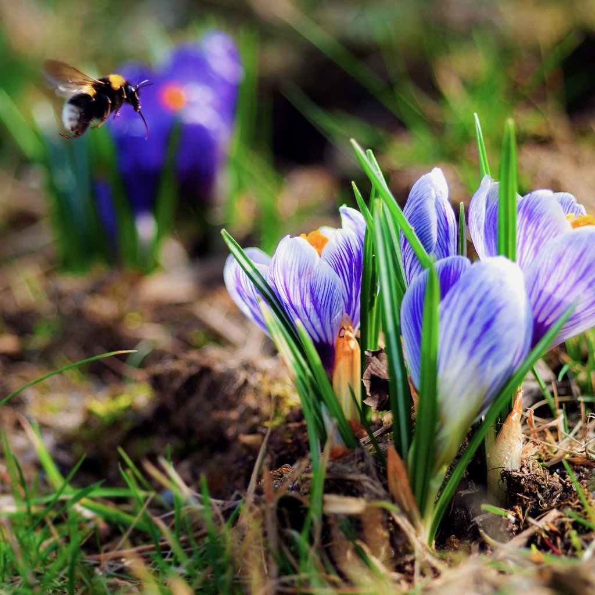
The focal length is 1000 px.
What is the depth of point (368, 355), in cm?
18.1
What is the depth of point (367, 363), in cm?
18.1
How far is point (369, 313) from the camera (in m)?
0.186
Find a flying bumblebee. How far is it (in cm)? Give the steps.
Position in the image: (91, 96)
Edges: (49, 82), (140, 107)
Size in pixels = sqrt((140 - 49)^2 + (107 - 82)^2) = 94 px
Real size ≈ 2.1 cm
Distance = focal length * real size / size in pixels = 1000 * 2.1 / 94 = 22.3 cm
